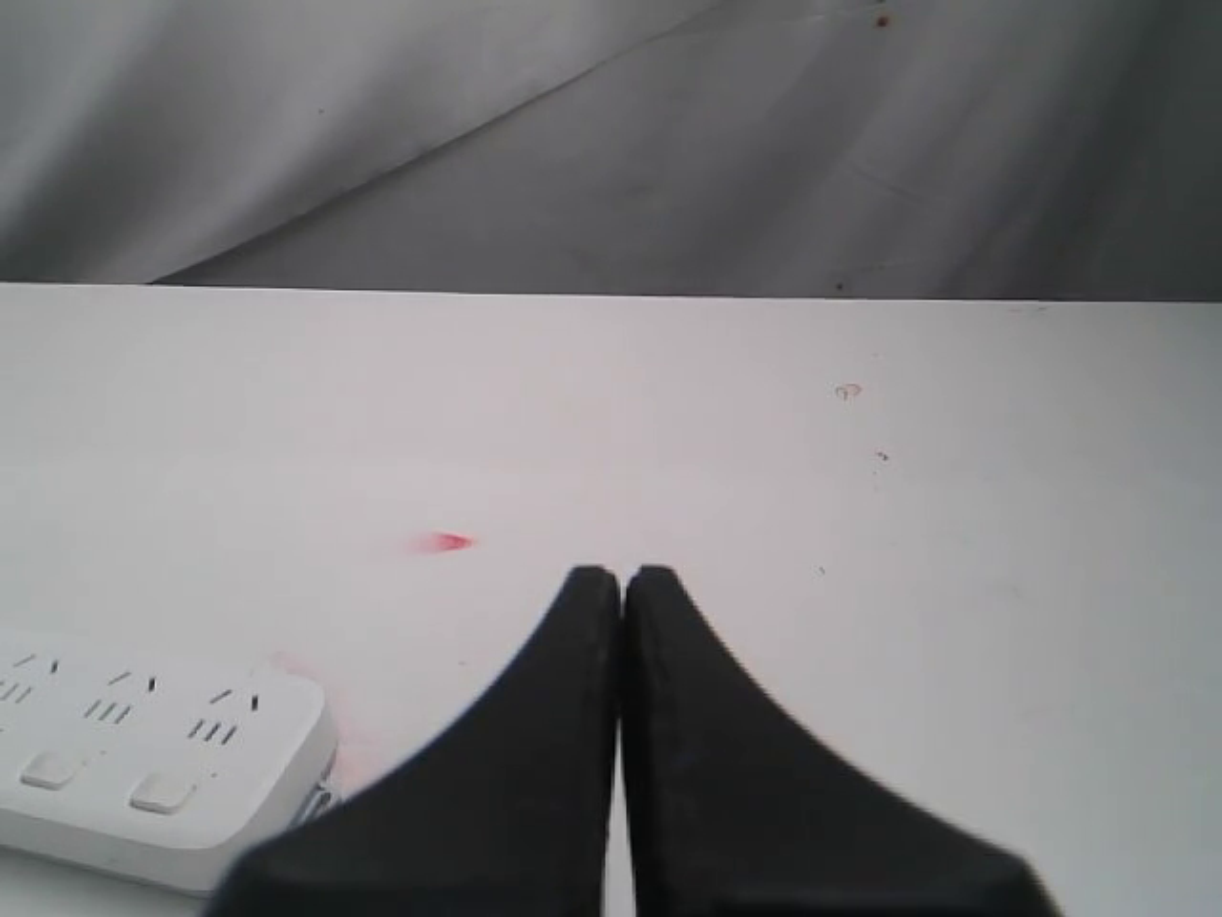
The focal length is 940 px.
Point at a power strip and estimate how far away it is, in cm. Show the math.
Position in the image: (149, 765)
Edge pixels: (137, 880), (174, 659)
Apparent size = sqrt((174 - 137)^2 + (880 - 659)^2) = 224 px
Real size ≈ 7.7 cm
Distance = focal length * real size / apparent size = 940 * 7.7 / 224 = 32.3 cm
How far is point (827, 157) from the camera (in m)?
0.917
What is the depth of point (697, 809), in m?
0.064
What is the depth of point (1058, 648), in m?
0.369
